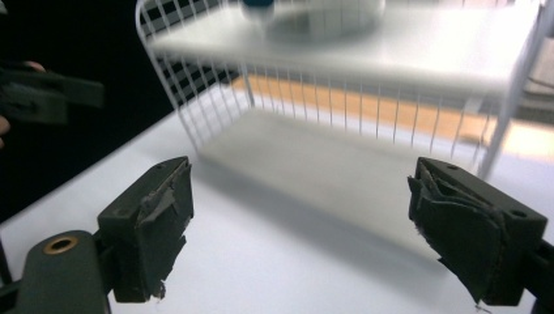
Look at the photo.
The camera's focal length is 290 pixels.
Distance (point [386, 199], point [143, 283]) (meters) ... 0.322
Distance (point [261, 105], point [255, 255]) (meters) ... 0.319
Distance (point [420, 122], point [269, 232]) (meters) ... 0.293
depth order point [255, 255] vs point [272, 195] - farther ... point [272, 195]
depth to point [269, 232] (meters) ... 0.355
